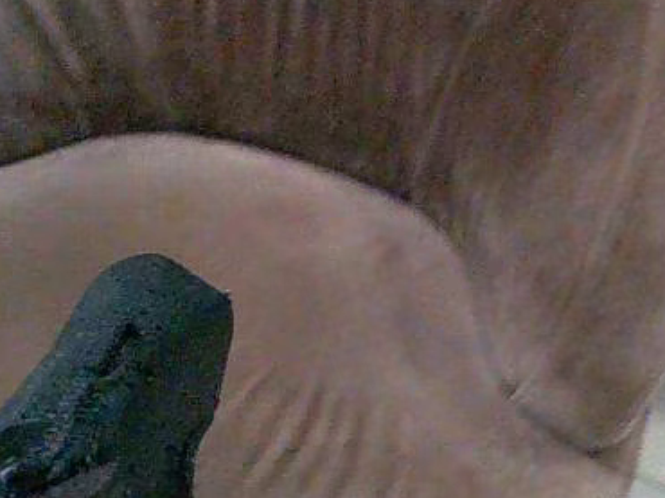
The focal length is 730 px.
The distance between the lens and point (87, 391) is 70 mm.
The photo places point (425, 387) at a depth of 542 mm.
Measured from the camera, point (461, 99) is 610 mm away.
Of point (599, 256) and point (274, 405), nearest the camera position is point (599, 256).
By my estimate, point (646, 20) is 458 mm from the camera.
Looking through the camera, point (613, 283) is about 435 mm away.
